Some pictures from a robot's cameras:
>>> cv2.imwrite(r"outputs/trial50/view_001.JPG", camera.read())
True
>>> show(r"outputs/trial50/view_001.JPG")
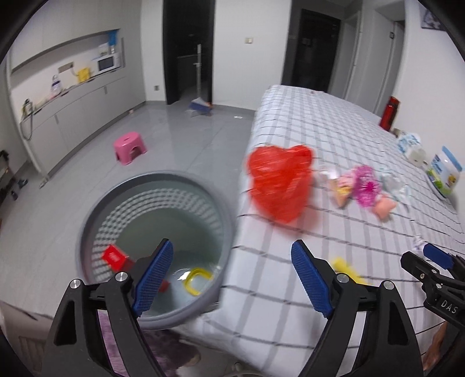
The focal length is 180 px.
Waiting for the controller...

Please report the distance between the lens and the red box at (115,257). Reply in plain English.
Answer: Close to 24.4 cm.
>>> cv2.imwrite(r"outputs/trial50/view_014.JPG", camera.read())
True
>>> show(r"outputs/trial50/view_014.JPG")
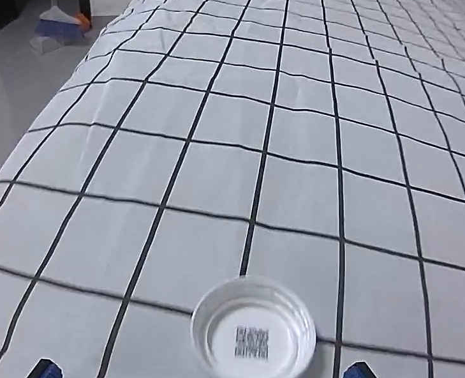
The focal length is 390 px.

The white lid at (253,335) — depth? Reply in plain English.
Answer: The white lid at (253,335) sits about 12.5 cm away.
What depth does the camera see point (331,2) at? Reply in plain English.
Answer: It's about 41.3 cm away.
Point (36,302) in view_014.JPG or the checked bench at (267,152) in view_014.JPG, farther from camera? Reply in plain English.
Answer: That would be the checked bench at (267,152) in view_014.JPG.
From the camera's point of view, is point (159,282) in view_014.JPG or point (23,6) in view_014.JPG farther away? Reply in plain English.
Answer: The farther one is point (23,6) in view_014.JPG.
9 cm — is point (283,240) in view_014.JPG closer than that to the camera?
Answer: no
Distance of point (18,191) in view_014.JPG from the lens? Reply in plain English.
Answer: About 16.6 cm.
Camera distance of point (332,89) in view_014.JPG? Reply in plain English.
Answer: I'd estimate 25.4 cm.
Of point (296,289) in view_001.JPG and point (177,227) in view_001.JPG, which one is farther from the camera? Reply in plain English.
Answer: It's point (177,227) in view_001.JPG.
